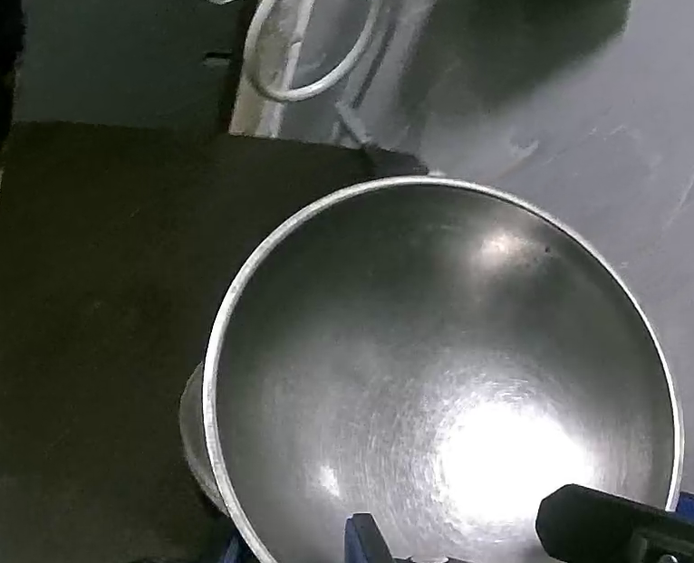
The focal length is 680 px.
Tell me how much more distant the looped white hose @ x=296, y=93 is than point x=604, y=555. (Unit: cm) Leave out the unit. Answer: 77.0
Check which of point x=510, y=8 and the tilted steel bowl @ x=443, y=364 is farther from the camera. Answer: point x=510, y=8
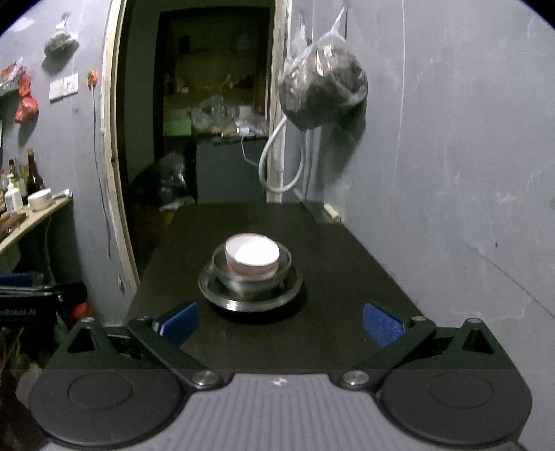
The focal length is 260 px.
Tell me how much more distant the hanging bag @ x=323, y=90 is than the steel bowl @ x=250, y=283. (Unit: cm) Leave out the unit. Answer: 15.4
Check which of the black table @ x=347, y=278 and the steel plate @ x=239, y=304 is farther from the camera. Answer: black table
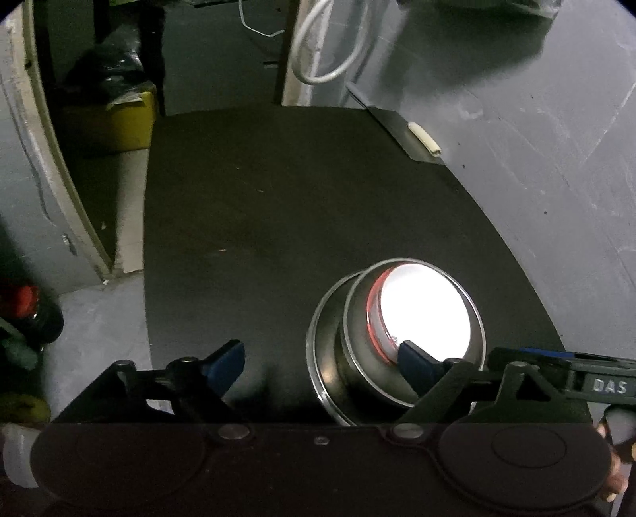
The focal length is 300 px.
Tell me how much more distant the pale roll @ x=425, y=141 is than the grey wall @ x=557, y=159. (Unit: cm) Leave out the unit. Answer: 20.1
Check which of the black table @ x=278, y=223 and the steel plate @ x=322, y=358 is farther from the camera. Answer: black table
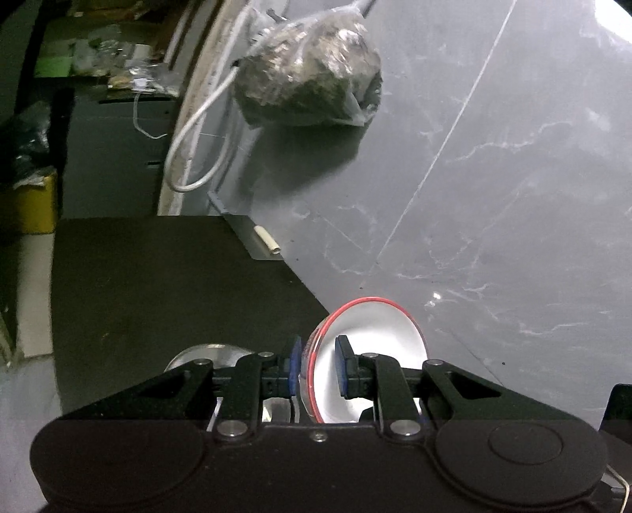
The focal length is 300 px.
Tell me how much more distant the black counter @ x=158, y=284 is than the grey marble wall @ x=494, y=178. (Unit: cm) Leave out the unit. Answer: 9.5
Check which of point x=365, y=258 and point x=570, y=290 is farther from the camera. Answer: point x=365, y=258
